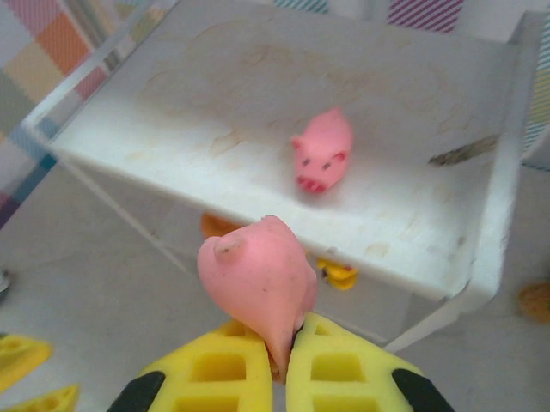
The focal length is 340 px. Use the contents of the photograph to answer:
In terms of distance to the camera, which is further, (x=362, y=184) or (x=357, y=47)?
(x=357, y=47)

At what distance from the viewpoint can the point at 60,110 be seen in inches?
28.48

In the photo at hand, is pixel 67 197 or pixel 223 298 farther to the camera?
pixel 67 197

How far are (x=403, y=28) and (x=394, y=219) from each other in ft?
0.55

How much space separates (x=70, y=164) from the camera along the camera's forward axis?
0.26 meters

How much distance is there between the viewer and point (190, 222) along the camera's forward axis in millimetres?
399

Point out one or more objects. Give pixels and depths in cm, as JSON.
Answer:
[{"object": "shelf", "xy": [216, 112], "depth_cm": 24.3}, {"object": "carried pig", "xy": [259, 278], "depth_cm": 7.6}, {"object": "resting pig", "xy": [324, 160], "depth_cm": 18.2}]

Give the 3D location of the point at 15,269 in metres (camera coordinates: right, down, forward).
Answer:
(-0.446, 0.108, 0.584)

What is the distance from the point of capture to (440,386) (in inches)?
16.85

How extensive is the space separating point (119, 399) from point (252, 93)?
0.22 metres

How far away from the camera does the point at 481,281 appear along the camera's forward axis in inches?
5.59

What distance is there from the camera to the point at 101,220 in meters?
0.61

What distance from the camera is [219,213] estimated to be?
20.7 cm

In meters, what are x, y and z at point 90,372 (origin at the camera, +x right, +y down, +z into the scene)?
(-0.263, 0.242, 0.487)

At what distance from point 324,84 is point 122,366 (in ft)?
1.56

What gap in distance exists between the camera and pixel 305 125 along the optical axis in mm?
227

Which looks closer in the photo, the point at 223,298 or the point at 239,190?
the point at 223,298

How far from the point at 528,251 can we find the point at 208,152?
1.679ft
